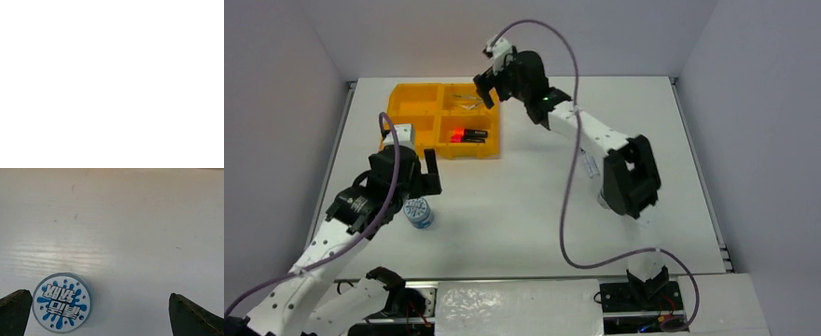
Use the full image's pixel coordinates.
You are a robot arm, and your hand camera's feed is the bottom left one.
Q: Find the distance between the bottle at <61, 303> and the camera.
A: approx. 26.5 cm
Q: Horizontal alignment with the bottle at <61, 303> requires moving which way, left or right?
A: left
